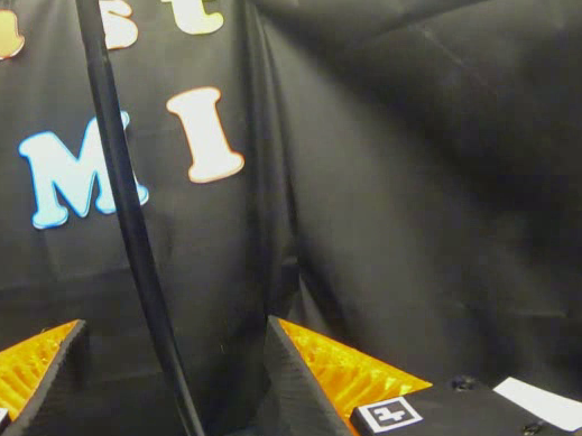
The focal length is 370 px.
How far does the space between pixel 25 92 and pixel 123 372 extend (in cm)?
98.8

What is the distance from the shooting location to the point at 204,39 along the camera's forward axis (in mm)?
975

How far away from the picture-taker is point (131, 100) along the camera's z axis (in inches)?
34.45

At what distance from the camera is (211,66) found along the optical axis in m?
0.956

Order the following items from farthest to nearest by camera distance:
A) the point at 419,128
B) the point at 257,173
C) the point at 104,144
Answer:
the point at 257,173 → the point at 419,128 → the point at 104,144

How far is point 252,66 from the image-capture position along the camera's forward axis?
3.255 ft

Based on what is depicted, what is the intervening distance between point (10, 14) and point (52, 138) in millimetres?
579

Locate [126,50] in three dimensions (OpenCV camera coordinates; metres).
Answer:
(-0.467, -0.569, 0.880)

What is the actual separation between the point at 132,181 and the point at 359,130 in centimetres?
68.6

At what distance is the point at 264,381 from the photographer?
1.116m

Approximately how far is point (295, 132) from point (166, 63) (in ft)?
1.500

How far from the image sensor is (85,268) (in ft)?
2.732

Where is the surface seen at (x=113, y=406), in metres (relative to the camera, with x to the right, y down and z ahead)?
(-0.465, 0.673, 0.857)

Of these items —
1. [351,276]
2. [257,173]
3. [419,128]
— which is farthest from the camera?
[257,173]

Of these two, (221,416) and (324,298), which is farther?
(221,416)

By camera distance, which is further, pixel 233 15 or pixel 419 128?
pixel 233 15

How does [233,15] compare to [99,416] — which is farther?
[233,15]

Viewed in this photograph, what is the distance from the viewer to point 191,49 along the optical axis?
956mm

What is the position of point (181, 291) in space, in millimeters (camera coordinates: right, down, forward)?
(-283, 231, 917)

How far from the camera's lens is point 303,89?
90.4 centimetres

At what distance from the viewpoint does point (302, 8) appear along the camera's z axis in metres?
0.833

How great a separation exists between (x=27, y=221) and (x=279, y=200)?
2.278 feet

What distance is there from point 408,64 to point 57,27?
102.4cm
